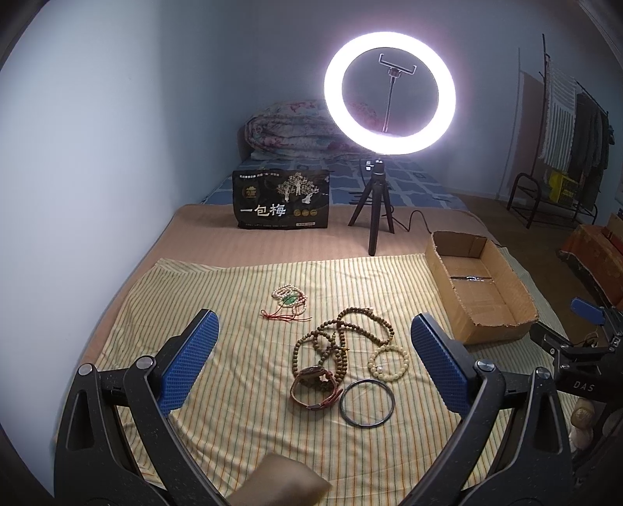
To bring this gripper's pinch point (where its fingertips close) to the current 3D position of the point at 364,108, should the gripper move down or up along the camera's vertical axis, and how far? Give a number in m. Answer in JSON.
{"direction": "up", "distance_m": 0.309}

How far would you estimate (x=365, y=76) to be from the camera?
37.7cm

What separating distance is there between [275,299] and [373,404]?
0.238 m

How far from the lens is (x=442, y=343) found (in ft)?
0.256

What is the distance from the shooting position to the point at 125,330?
310 millimetres

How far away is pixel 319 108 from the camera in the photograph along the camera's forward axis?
3.509 feet

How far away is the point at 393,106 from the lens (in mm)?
394

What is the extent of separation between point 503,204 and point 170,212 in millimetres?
2436

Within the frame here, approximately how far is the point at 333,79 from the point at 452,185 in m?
1.817

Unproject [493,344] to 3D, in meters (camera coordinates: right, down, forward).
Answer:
(0.310, 0.169, 0.298)

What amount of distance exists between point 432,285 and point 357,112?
37.6cm

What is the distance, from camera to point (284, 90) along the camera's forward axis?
1.316 m

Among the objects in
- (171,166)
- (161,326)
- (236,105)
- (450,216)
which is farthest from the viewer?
(236,105)

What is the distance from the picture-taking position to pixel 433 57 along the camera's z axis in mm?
296

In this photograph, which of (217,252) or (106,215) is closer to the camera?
(106,215)

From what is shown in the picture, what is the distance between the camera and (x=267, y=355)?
31.3cm

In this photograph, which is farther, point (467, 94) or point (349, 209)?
point (467, 94)

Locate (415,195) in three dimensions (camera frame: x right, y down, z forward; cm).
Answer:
(39.7, -19.3, 85.1)

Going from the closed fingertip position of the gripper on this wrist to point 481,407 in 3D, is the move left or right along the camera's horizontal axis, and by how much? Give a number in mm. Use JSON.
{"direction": "right", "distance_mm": 48}

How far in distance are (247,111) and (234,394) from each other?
1398 millimetres

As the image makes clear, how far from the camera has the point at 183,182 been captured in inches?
26.59

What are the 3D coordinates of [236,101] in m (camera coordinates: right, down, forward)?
(-0.388, -0.734, 1.023)

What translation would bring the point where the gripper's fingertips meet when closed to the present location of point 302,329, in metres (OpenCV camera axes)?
(-0.014, 0.093, 0.223)

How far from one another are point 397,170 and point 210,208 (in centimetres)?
91.5

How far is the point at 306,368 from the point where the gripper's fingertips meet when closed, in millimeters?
187

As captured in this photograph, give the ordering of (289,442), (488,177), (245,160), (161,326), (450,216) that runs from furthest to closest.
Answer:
(488,177) → (245,160) → (450,216) → (161,326) → (289,442)
